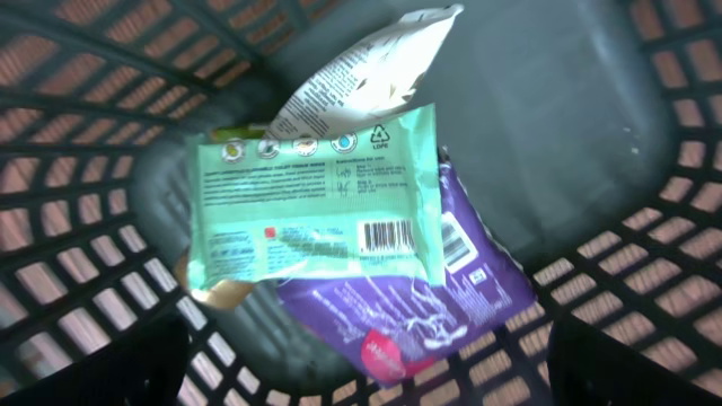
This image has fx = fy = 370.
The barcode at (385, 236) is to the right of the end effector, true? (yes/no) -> yes
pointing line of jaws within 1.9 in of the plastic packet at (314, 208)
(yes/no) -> yes
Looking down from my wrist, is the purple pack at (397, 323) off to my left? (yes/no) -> no
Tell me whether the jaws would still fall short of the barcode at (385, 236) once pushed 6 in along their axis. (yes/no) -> no
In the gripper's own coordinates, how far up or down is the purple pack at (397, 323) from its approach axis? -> down 3.5 in
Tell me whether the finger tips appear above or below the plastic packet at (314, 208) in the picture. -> below
